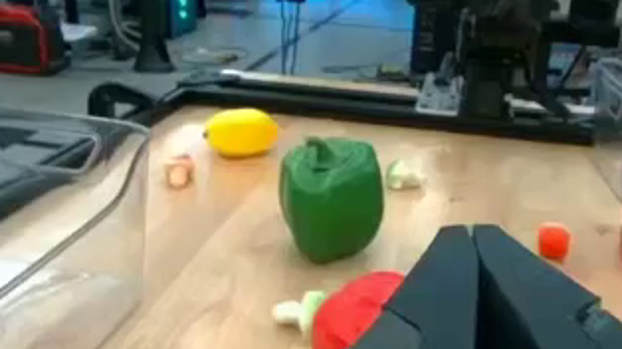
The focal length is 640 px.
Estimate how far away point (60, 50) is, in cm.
393.0
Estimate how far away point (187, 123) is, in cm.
71.5
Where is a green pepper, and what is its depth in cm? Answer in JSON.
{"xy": [331, 175], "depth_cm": 43.9}
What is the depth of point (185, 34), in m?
4.399
